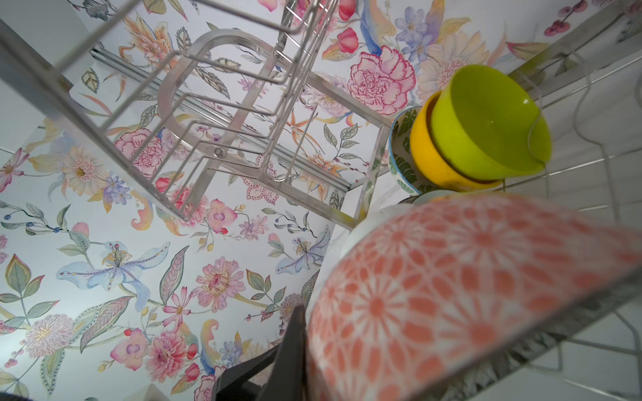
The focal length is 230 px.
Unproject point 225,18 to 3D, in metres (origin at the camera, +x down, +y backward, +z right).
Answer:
(-0.328, -0.456, -0.177)

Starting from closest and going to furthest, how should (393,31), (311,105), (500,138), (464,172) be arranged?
(464,172) < (500,138) < (393,31) < (311,105)

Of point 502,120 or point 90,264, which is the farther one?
point 90,264

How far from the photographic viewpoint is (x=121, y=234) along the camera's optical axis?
670 millimetres

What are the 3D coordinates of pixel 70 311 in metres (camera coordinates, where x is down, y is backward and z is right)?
(0.307, -0.605, -0.652)

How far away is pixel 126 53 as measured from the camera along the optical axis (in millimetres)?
698

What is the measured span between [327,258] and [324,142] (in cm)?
35.2

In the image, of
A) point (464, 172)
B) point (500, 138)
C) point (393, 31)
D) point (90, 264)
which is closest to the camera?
point (464, 172)

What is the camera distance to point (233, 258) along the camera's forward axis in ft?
2.449

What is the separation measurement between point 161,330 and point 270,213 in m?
0.447

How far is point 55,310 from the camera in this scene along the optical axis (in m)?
0.596

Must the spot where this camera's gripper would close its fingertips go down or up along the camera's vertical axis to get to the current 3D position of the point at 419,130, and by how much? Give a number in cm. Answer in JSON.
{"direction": "up", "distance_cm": 10.9}

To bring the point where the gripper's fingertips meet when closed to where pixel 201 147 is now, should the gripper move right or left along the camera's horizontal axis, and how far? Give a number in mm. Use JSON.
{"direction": "left", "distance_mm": 115}

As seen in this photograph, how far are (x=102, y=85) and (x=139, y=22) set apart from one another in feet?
1.010

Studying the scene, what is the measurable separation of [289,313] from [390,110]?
0.669 meters

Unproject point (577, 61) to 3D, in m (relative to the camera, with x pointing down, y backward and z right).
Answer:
(-0.151, -0.281, 0.333)

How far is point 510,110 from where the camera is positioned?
236 mm

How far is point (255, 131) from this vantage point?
811 millimetres

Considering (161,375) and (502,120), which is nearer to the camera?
(502,120)

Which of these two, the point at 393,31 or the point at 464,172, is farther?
the point at 393,31

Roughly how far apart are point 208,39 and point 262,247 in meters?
0.622

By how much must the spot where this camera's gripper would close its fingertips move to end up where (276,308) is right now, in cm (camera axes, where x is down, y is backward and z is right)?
(32.1, -66.0, -12.2)

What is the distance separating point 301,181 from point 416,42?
0.581 meters

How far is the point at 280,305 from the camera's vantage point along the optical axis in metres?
0.760

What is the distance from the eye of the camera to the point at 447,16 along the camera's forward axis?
30.8cm

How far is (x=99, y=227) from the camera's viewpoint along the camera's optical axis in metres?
0.657

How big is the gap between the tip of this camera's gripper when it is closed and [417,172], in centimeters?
26.3
